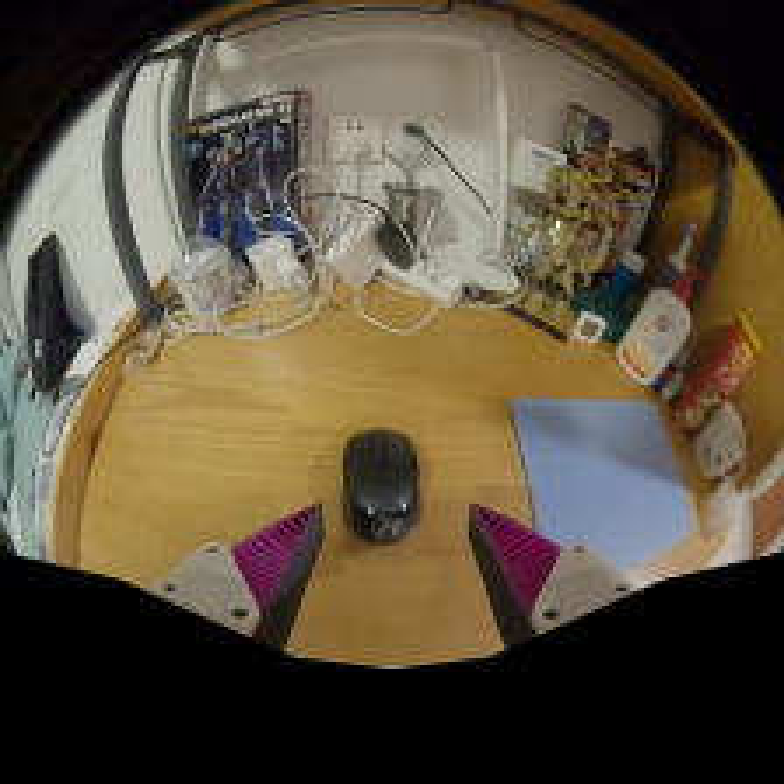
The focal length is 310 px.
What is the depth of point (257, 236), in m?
0.404
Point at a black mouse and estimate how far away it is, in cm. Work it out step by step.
Location: (379, 467)
Edge pixels: (344, 486), (418, 486)
Size in pixels = 418 - 344 = 74 px
Physical size ≈ 5.4 cm
Depth = focal length × physical size / size in pixels = 310 × 5.4 / 74 = 22.6 cm
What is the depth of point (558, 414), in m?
0.306
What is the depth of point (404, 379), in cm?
32.6
